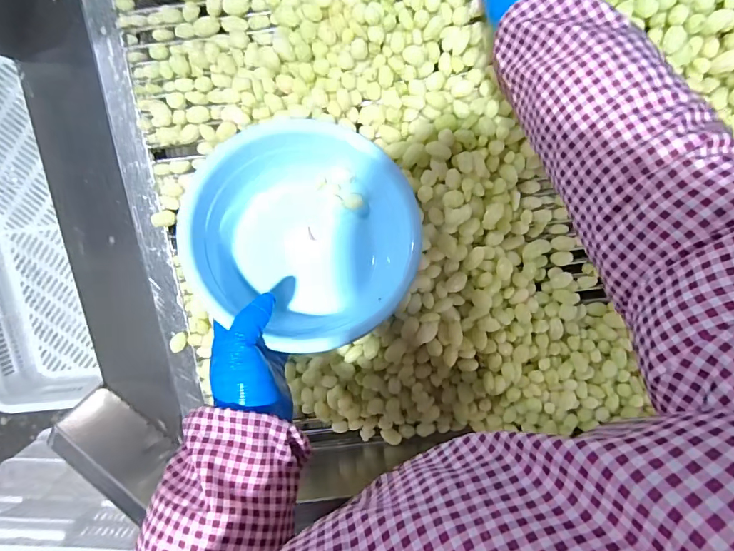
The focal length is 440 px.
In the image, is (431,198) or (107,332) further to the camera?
(107,332)

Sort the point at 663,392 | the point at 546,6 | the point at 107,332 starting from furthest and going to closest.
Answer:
1. the point at 107,332
2. the point at 546,6
3. the point at 663,392

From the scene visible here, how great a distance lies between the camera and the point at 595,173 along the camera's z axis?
301 mm

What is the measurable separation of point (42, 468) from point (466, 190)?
33.90 inches

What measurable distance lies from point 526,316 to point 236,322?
0.34 meters

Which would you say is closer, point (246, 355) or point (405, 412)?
point (246, 355)

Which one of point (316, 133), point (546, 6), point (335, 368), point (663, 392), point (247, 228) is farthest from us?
point (335, 368)

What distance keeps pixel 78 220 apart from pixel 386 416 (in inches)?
19.26

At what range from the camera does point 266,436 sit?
34.4cm

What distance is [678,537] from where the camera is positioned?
0.16 metres

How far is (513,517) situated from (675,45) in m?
0.46

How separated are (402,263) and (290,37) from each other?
26.5 cm

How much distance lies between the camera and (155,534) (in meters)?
0.32

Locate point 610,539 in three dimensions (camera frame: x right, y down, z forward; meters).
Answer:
(0.105, 0.114, 0.185)

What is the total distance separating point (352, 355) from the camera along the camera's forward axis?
544mm

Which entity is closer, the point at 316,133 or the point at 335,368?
the point at 316,133

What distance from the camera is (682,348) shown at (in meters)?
0.23

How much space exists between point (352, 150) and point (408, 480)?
0.998 feet

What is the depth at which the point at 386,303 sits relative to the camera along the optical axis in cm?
42.0

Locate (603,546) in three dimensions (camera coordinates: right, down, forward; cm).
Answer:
(10.1, 11.5, 18.3)

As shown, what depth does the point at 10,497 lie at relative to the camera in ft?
2.38

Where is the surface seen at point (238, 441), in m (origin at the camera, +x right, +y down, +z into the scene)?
(-0.097, 0.126, 0.340)

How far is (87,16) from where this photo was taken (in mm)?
494
